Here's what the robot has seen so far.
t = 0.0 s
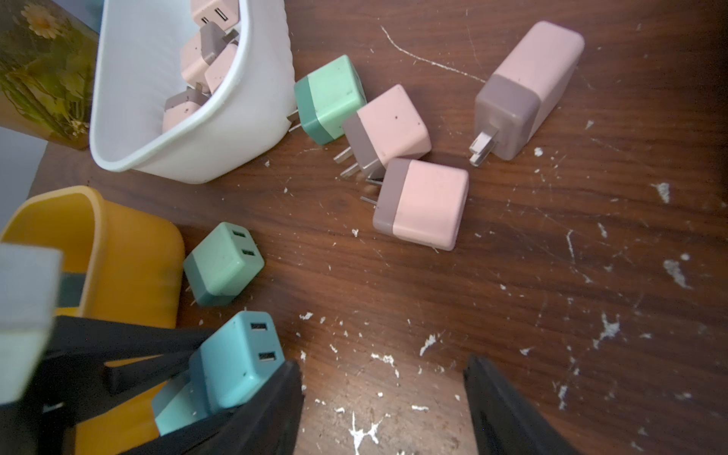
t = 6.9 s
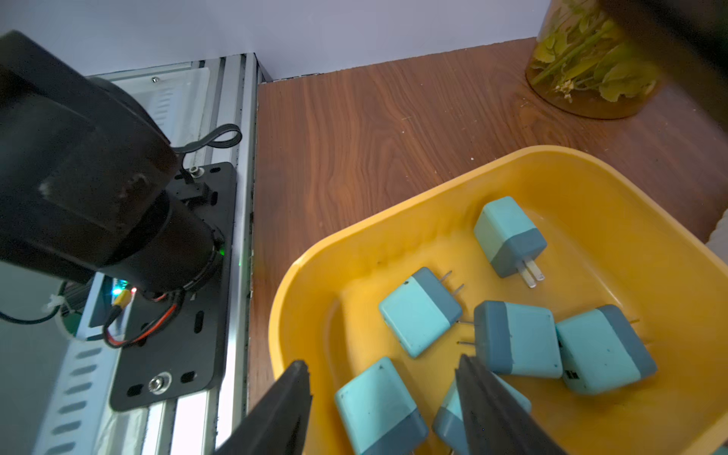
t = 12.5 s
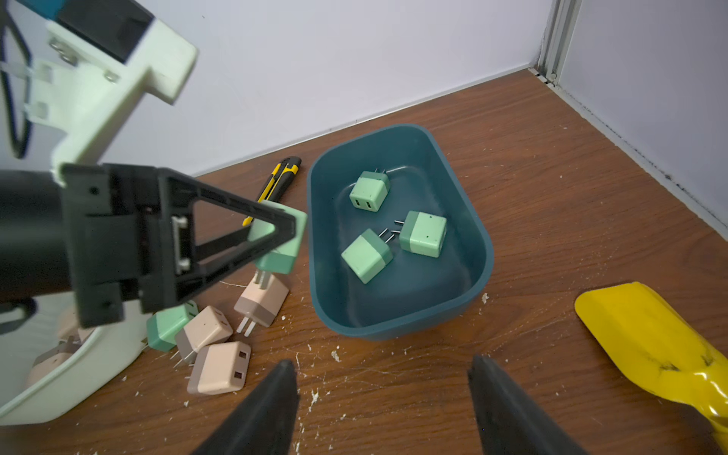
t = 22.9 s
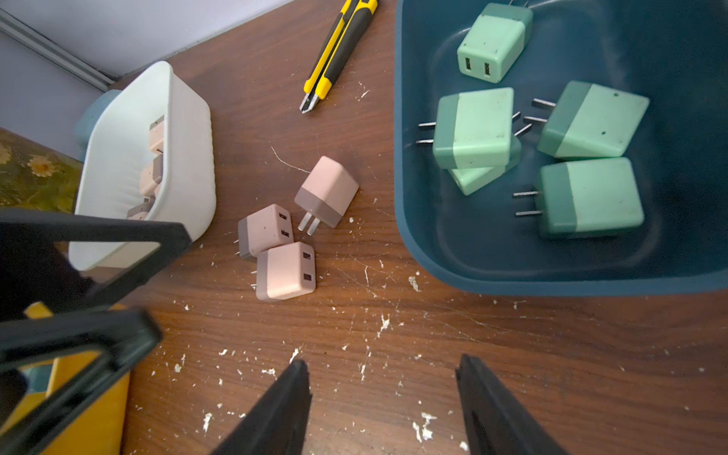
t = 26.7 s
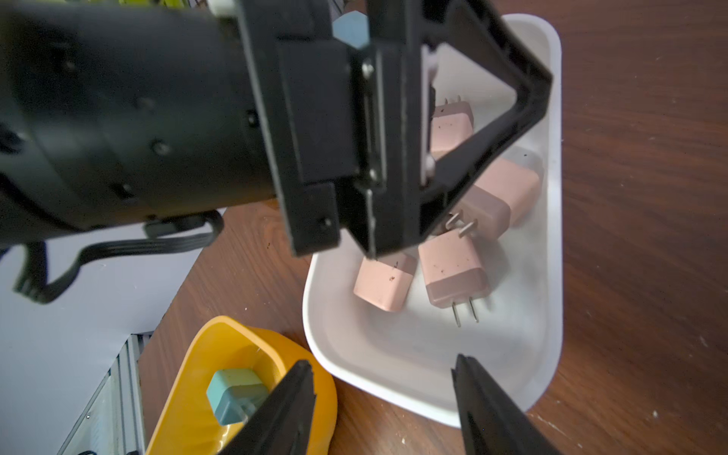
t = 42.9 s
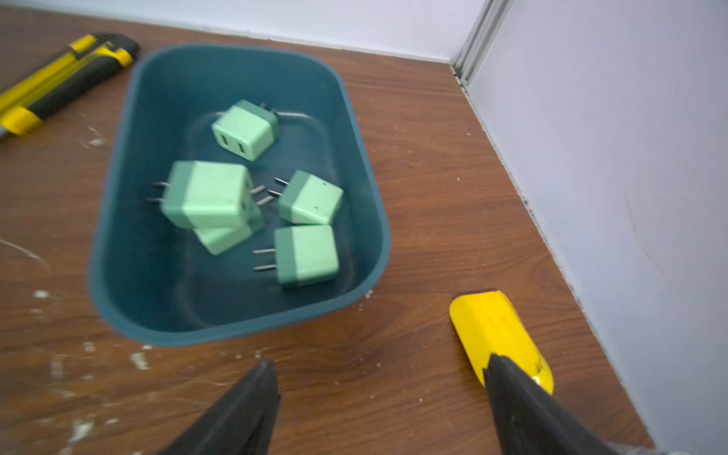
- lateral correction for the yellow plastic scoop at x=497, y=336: 4.2 inches right.
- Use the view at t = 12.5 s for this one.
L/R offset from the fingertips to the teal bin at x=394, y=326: 0.5 inches right.
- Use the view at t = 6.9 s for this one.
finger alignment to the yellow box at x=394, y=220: 0.5 inches right, 0.5 inches up.
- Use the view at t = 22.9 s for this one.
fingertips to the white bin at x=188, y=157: 8.8 inches left, 0.9 inches up, 9.5 inches forward.
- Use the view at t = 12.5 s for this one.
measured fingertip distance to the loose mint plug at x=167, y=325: 13.3 inches.
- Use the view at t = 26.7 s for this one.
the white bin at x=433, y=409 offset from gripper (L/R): 1.1 inches right.
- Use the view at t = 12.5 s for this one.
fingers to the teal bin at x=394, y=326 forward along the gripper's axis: 3.3 inches.
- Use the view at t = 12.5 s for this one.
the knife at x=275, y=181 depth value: 17.9 inches.
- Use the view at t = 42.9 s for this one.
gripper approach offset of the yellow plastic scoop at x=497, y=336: 4.0 inches.
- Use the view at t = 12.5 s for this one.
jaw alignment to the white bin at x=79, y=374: 12.4 inches left, 6.3 inches down.
